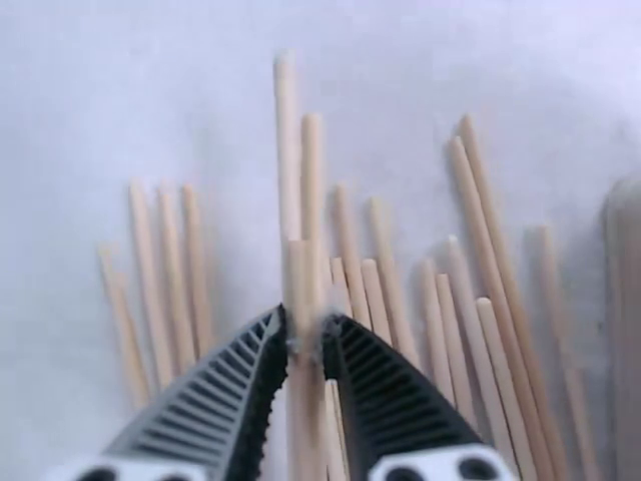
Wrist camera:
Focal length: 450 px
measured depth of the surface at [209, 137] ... 174 millimetres
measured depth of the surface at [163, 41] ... 179 millimetres
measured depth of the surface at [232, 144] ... 174 millimetres
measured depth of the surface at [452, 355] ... 161 millimetres
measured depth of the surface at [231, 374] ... 99 millimetres
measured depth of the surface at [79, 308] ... 169 millimetres
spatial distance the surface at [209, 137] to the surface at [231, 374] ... 105 millimetres
